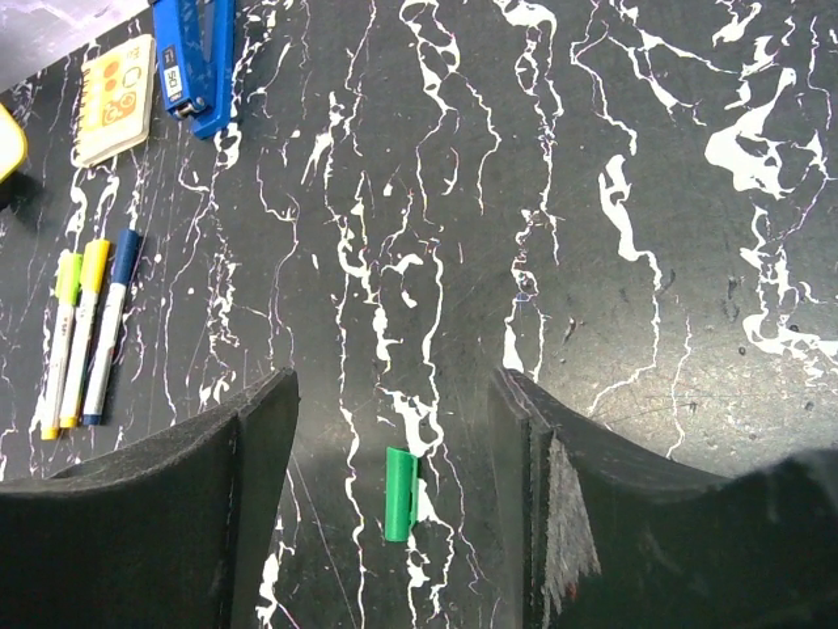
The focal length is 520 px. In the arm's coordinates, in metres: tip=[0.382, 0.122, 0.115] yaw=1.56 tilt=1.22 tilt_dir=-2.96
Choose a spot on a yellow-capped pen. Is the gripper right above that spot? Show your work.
Yellow-capped pen: pixel (97, 249)
Going straight down, the gripper lands at: (499, 412)
Gap right in the picture ≈ -0.305 m
Gap up in the picture ≈ 0.139 m
Picture right, in the arm's axes = (cos(yaw), sin(yaw)) = (cos(1.56), sin(1.56)) = (0.011, 1.000)
Picture up, in the arm's axes = (-sin(yaw), cos(yaw)) = (-1.000, 0.011)
Move = gap right × picture right + gap up × picture up = -0.305 × (0.011, 1.000) + 0.139 × (-1.000, 0.011) = (-0.142, -0.303) m
Goal = tip + move = (0.382, 0.122) + (-0.142, -0.303) = (0.240, -0.181) m
Distance to move = √((-0.142)² + (-0.303)²) = 0.335 m
Lined up (within 0.02 m)? 0.335 ≥ 0.02, so no
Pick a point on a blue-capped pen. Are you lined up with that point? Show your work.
Blue-capped pen: pixel (128, 239)
Going straight down, the gripper lands at: (499, 412)
Gap right in the picture ≈ -0.269 m
Gap up in the picture ≈ 0.140 m
Picture right, in the arm's axes = (cos(yaw), sin(yaw)) = (cos(1.56), sin(1.56)) = (0.011, 1.000)
Picture up, in the arm's axes = (-sin(yaw), cos(yaw)) = (-1.000, 0.011)
Move = gap right × picture right + gap up × picture up = -0.269 × (0.011, 1.000) + 0.140 × (-1.000, 0.011) = (-0.143, -0.267) m
Goal = tip + move = (0.382, 0.122) + (-0.143, -0.267) = (0.239, -0.145) m
Distance to move = √((-0.143)² + (-0.267)²) = 0.303 m
Lined up (within 0.02 m)? 0.303 ≥ 0.02, so no
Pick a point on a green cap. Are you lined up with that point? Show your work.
Green cap: pixel (71, 261)
Going straight down, the gripper lands at: (499, 412)
Gap right in the picture ≈ -0.333 m
Gap up in the picture ≈ 0.134 m
Picture right, in the arm's axes = (cos(yaw), sin(yaw)) = (cos(1.56), sin(1.56)) = (0.011, 1.000)
Picture up, in the arm's axes = (-sin(yaw), cos(yaw)) = (-1.000, 0.011)
Move = gap right × picture right + gap up × picture up = -0.333 × (0.011, 1.000) + 0.134 × (-1.000, 0.011) = (-0.138, -0.332) m
Goal = tip + move = (0.382, 0.122) + (-0.138, -0.332) = (0.244, -0.210) m
Distance to move = √((-0.138)² + (-0.332)²) = 0.360 m
Lined up (within 0.02 m)? 0.360 ≥ 0.02, so no
